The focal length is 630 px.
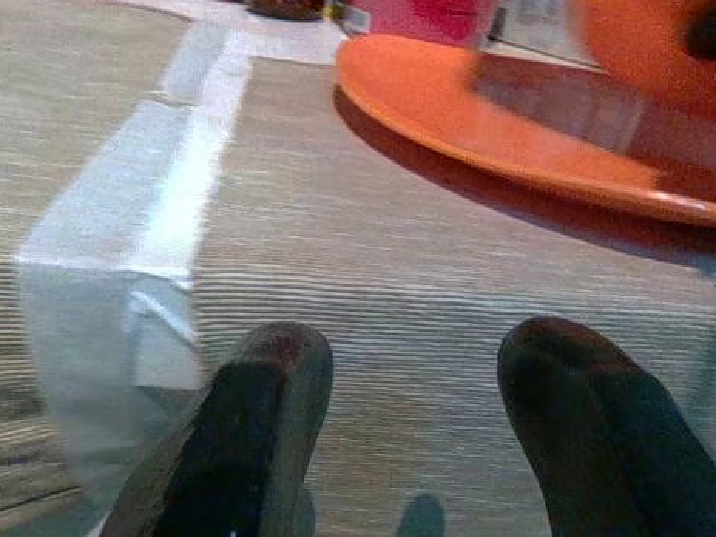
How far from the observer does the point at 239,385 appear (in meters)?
0.074

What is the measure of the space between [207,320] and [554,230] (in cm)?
11.5

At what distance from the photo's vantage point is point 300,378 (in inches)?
3.21

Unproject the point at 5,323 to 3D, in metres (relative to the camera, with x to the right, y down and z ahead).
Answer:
(-0.086, 0.013, 0.154)

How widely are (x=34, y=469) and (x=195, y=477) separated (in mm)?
145

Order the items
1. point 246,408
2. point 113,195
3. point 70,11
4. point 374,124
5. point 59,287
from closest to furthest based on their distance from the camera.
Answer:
point 246,408, point 59,287, point 113,195, point 374,124, point 70,11

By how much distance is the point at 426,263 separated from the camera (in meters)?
0.175

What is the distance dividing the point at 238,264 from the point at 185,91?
149 mm

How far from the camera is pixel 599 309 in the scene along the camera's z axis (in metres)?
0.166

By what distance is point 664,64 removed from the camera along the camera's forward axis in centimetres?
20.4

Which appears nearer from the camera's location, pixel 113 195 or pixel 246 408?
pixel 246 408

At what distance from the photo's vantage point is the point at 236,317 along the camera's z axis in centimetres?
15.6

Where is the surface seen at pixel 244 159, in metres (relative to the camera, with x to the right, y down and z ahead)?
(-0.040, -0.039, 0.227)

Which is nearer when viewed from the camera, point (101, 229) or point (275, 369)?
point (275, 369)

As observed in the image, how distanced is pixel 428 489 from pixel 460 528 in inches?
0.99

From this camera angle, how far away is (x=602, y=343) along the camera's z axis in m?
0.087

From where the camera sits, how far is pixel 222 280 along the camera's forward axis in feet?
0.514

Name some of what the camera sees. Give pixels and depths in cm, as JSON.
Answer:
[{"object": "orange plate", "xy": [550, 135], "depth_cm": 29.9}]
